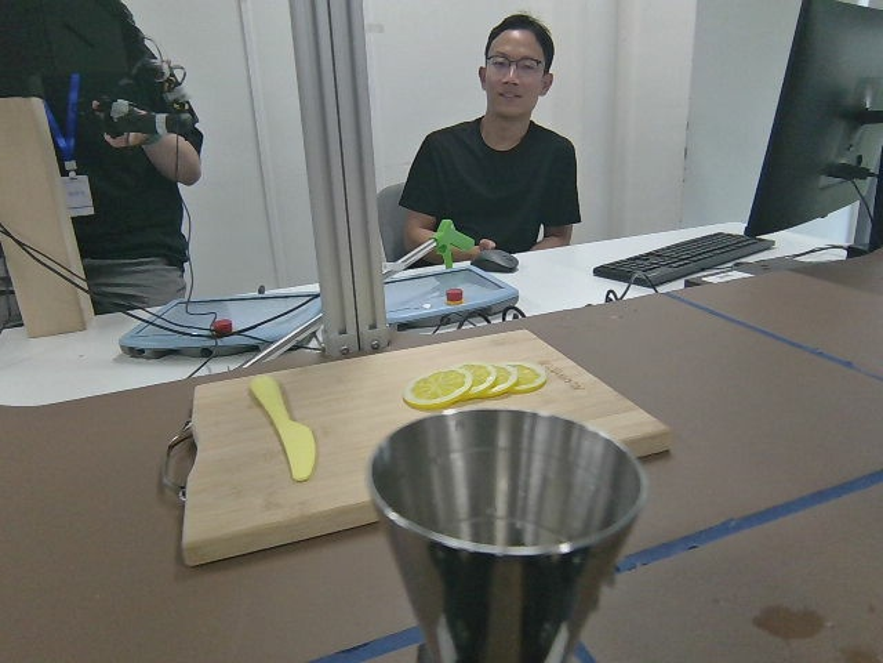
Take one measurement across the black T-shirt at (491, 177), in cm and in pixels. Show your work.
Real size ≈ 48.0 cm
Opposite edges: (418, 153), (578, 206)
Size in pixels = √((578 − 418)² + (206 − 153)²) = 169 px
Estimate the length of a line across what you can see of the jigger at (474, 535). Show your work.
Real size ≈ 4.0 cm
Opposite edges: (387, 535), (627, 535)
Size in pixels = 627 − 387 = 240 px
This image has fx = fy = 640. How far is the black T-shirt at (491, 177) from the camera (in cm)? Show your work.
Depth = focal length × real size ÷ size in pixels = 640 × 48.0 ÷ 169 = 181.8 cm
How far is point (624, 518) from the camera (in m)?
0.106
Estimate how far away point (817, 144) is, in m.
0.958
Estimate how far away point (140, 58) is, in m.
1.081
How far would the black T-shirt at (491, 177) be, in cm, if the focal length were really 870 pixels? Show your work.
Depth = focal length × real size ÷ size in pixels = 870 × 48.0 ÷ 169 = 247.1 cm
